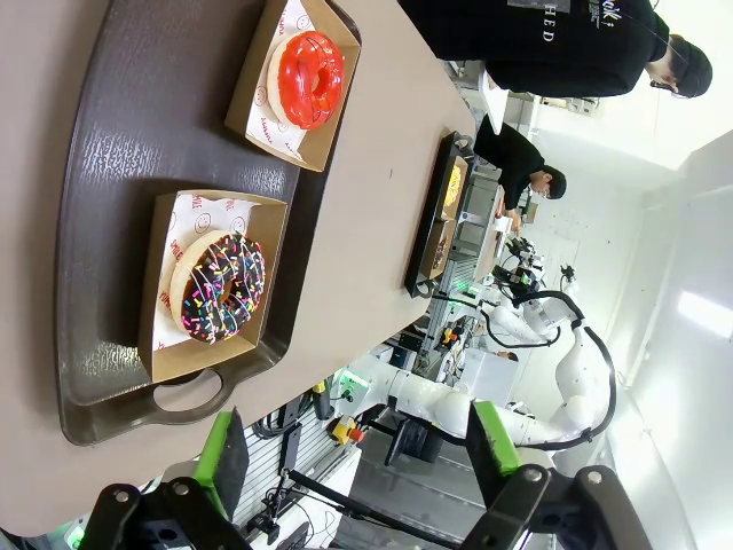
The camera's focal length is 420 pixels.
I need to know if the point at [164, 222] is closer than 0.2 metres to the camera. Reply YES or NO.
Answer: NO
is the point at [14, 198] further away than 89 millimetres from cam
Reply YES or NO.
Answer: YES
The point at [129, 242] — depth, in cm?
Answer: around 26.0 centimetres
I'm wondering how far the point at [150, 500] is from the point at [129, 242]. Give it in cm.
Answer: around 21.9 centimetres
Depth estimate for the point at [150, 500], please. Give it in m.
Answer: around 0.091 metres
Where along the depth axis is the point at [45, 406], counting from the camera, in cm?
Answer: around 22.0 centimetres
